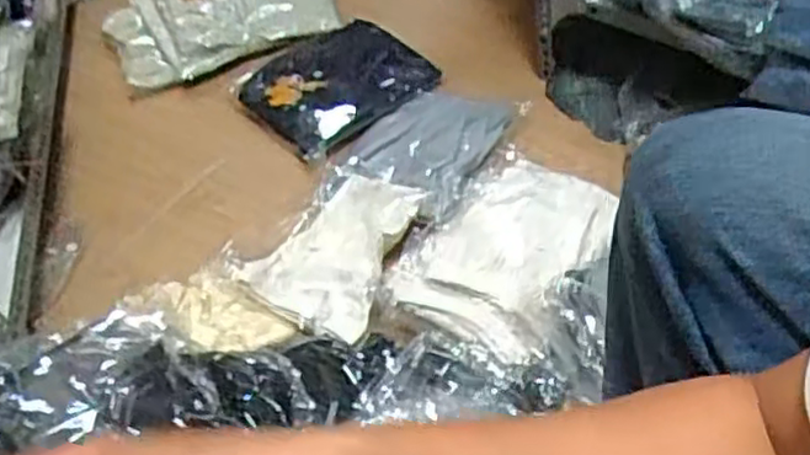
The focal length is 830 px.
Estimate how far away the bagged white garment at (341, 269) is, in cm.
100.3
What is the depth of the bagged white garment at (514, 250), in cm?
94.5
